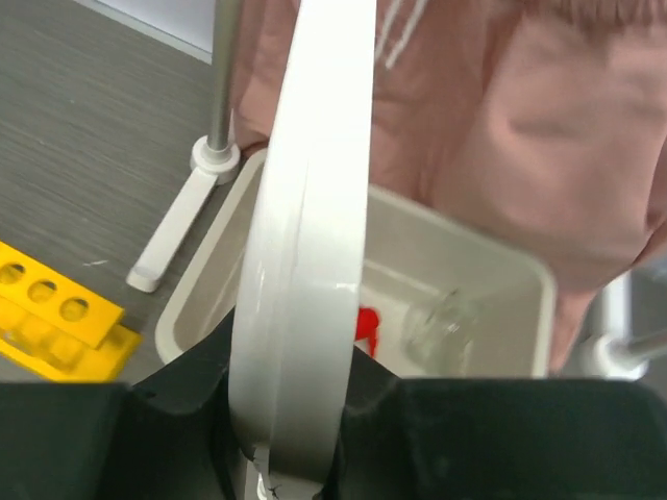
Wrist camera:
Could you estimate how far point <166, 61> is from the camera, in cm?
60.2 cm

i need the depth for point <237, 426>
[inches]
2.8 in

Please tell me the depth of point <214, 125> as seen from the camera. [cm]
47.2 cm

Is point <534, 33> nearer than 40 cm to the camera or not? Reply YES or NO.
YES

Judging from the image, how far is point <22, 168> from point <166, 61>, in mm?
241 mm

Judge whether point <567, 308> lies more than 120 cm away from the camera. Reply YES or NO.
NO

